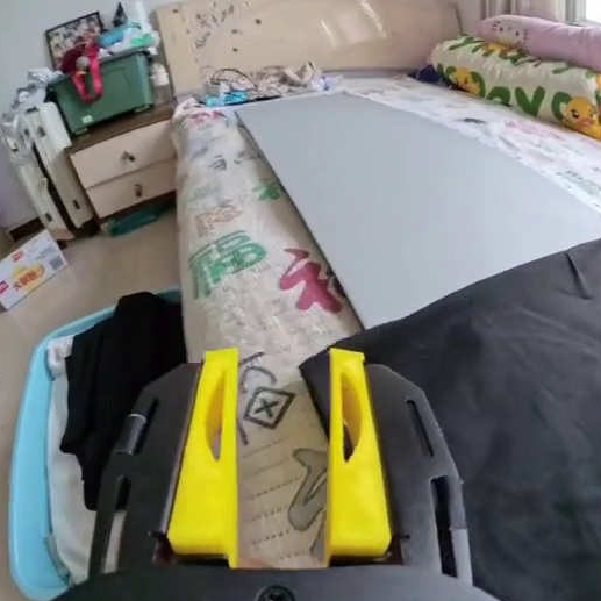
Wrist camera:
> How long would a straight line from the surface at column 128, row 111 to the surface at column 522, row 506 be (centimetres)? A rough figure will do. Format: JSON
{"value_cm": 307}
> depth from camera for the surface at column 140, row 140
I need it in centimetres. A rough figure will do. Format: JSON
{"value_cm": 205}
> Which lies at a shorter distance from the camera: the surface at column 165, row 259 or the surface at column 522, row 506? Format: JSON
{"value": "surface at column 522, row 506"}
